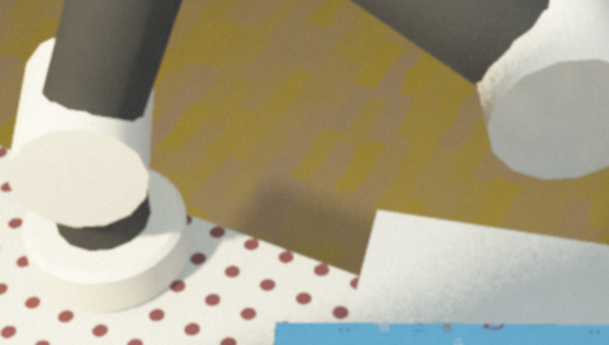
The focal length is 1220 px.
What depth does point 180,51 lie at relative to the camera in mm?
2392

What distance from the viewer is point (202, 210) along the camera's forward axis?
2090 mm

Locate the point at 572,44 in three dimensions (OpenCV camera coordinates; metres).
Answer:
(0.122, -0.058, 0.557)

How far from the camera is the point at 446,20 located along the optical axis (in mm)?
569

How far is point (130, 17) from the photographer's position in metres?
0.612

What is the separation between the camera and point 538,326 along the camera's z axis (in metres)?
0.640

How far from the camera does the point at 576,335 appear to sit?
635mm

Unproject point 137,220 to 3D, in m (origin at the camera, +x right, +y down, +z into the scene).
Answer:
(-0.101, 0.029, 0.736)

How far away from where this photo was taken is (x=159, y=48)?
25.27 inches

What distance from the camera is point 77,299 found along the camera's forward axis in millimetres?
736

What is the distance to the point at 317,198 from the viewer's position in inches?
82.75
